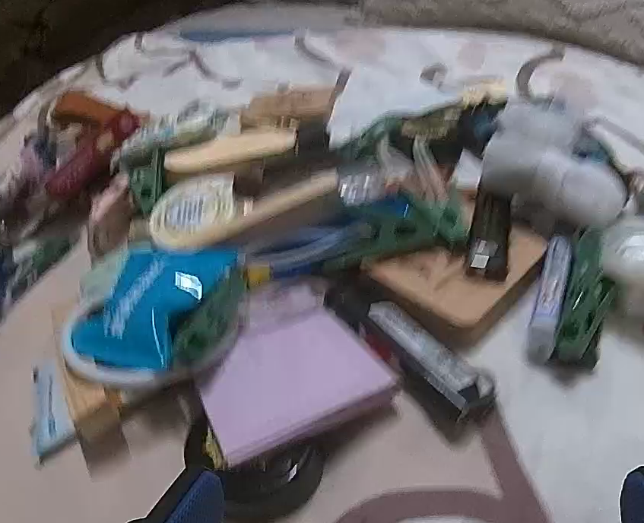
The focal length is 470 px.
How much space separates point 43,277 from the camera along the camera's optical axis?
0.870 ft

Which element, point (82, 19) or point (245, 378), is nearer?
point (245, 378)

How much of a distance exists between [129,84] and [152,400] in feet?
1.51

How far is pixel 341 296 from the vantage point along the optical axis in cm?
19.7

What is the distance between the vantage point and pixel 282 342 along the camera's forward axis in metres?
0.19

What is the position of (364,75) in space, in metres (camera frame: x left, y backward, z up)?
(-0.033, -0.426, 0.179)

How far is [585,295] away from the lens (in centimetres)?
16.0

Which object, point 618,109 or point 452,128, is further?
point 618,109

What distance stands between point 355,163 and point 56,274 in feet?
0.65

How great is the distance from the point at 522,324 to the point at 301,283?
0.10 meters

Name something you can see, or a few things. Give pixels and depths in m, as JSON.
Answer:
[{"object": "black disc", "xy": [276, 483], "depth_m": 0.134}]

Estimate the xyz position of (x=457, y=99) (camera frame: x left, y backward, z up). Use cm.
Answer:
(-9.0, -30.9, 11.7)

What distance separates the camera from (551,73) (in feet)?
1.19

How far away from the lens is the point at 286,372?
0.17 metres

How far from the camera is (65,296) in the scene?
25.0 cm

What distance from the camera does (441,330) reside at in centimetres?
18.2

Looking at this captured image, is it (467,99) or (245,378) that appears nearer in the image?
(245,378)

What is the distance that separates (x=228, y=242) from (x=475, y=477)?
0.496 feet
